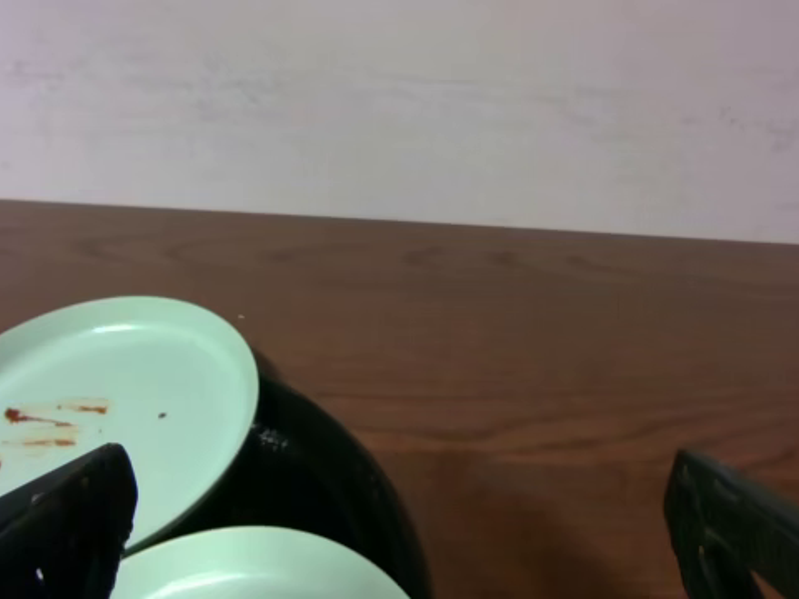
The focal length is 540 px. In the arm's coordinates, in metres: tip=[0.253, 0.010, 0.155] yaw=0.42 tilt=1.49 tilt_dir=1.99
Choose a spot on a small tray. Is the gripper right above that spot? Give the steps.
Small tray: pixel (303, 481)
Where the gripper would land: below the image
Error right in the image ≈ -0.049 m
Error up in the image ≈ 0.138 m
Image right, in the arm's axes = (cos(yaw), sin(yaw)) = (cos(0.42), sin(0.42)) = (0.913, 0.408)
Image up, in the arm's axes = (-sin(yaw), cos(yaw)) = (-0.408, 0.913)
Move = error right × image right + error up × image up = -0.049 × (0.913, 0.408) + 0.138 × (-0.408, 0.913) = (-0.101, 0.106) m
Target = tip + move = (0.253, 0.010) + (-0.101, 0.106) = (0.152, 0.116) m
Distance to move = √((-0.101)² + 0.106²) = 0.146 m
Lined up (within 0.02 m)? 0.146 ≥ 0.02, so no
